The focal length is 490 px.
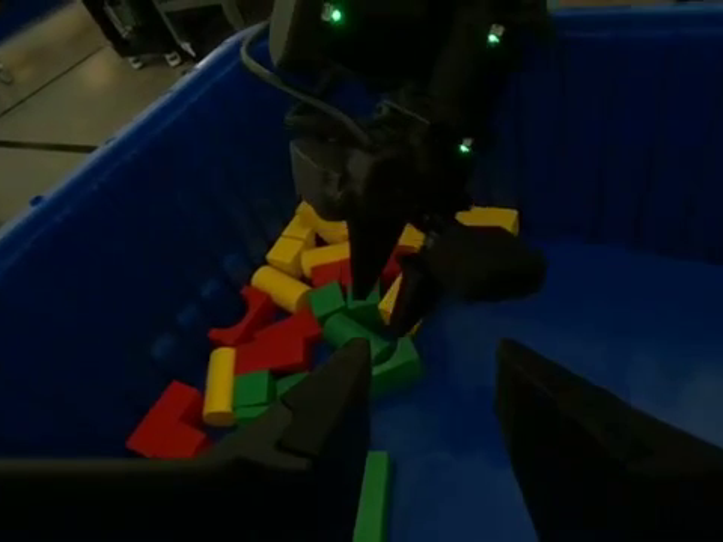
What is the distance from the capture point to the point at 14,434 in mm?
332

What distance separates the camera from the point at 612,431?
0.207ft

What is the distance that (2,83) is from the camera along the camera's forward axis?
421.4 centimetres

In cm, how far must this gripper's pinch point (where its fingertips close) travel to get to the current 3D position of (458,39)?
20.7

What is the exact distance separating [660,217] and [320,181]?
28.7 centimetres

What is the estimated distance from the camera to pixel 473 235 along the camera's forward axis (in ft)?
0.924

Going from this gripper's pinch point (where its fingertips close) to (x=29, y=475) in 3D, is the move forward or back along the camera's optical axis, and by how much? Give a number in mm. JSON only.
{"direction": "back", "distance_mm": 72}

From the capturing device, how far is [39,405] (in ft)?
1.125

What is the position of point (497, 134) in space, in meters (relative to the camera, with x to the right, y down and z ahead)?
(0.112, -0.112, 0.394)

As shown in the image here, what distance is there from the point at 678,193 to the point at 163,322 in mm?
422

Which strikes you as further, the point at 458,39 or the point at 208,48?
the point at 208,48

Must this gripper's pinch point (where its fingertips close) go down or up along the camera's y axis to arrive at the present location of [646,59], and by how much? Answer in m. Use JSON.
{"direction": "up", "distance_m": 0.155}

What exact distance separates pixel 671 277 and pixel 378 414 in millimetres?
266

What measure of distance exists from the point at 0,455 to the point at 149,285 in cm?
14.4

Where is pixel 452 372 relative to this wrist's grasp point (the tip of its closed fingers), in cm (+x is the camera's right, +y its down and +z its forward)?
(5.7, 6.3, 28.5)

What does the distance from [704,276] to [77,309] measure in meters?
0.478

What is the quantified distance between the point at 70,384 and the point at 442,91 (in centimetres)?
32.3

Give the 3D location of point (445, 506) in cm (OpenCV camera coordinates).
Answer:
(5.8, 16.2, 32.8)

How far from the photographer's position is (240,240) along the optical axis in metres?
0.465

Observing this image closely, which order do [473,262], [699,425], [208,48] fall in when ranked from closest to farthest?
[473,262] < [699,425] < [208,48]

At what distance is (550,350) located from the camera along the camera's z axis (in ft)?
1.243

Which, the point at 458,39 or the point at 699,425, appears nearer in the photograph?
the point at 458,39

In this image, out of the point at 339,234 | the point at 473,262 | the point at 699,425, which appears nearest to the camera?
the point at 473,262

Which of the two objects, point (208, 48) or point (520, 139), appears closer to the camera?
point (520, 139)

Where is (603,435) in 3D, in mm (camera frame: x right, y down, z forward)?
(32, 22, 62)

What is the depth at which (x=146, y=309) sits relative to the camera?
39.9 centimetres

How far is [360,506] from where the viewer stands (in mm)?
327
